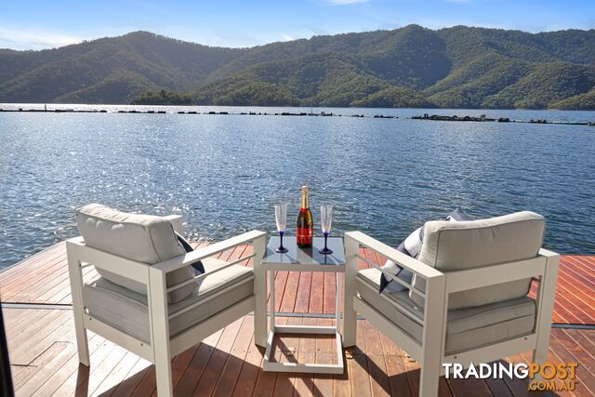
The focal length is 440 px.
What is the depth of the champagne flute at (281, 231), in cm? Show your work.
Edge pixels: (280, 203), (281, 253)
Actual size ≈ 25.7 cm
Apparent size = √((281 − 280)² + (253 − 203)²) = 50 px
Depth = focal length × actual size ÷ apparent size = 440 × 25.7 ÷ 50 = 226.2 cm
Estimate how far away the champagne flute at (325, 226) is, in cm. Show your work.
Edge pixels: (326, 204), (325, 255)
Actual size ≈ 26.0 cm
Apparent size = √((326 − 325)² + (255 − 204)²) = 51 px
Depth = focal length × actual size ÷ apparent size = 440 × 26.0 ÷ 51 = 224.3 cm
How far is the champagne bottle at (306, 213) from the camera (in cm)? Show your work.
Edge pixels: (304, 185), (304, 248)
Actual size ≈ 33.6 cm
Apparent size = 248 − 185 = 63 px
Depth = focal length × actual size ÷ apparent size = 440 × 33.6 ÷ 63 = 234.7 cm
